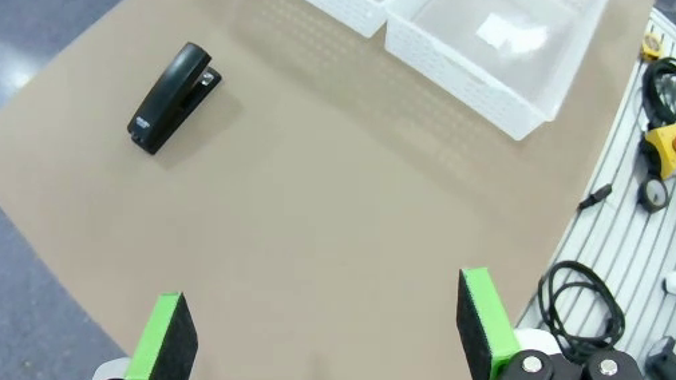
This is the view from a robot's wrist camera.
Along the camera's viewing axis, the black stapler is 19.1 inches out.
Judging from the image, the black stapler is about 4.6 inches long.
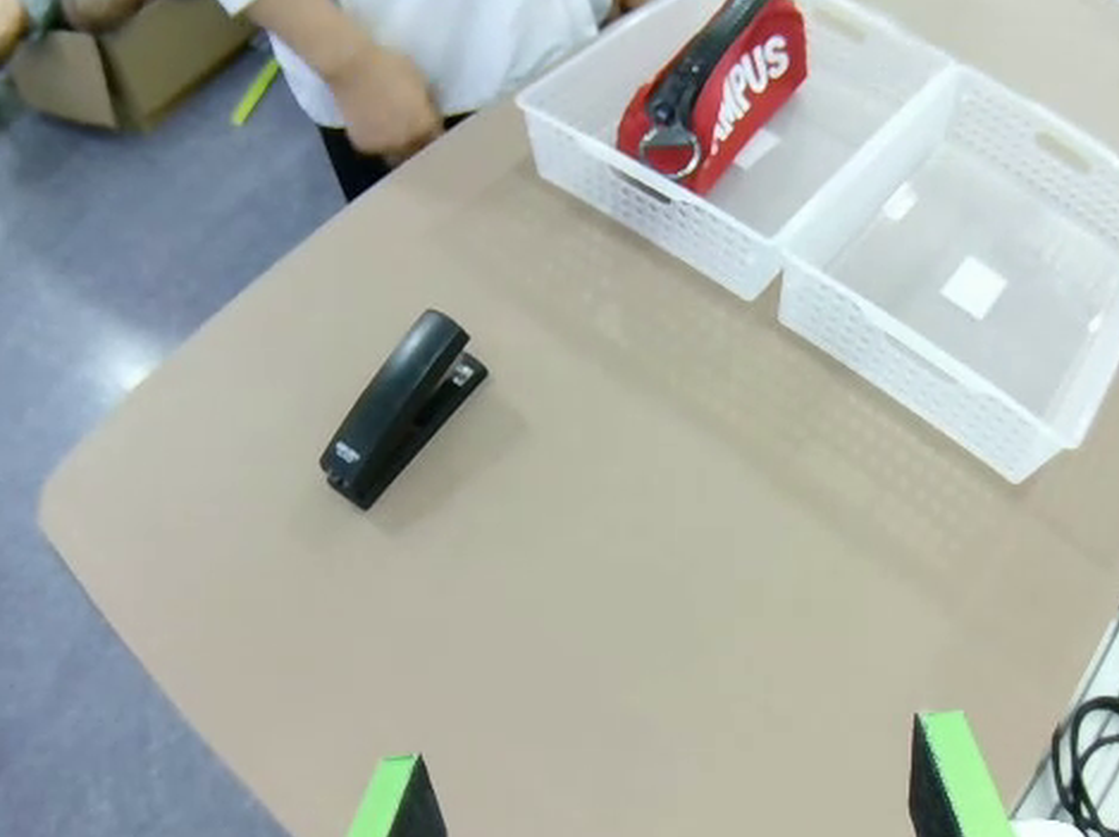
Along the camera's viewing axis, the black stapler is 19.2 inches out.
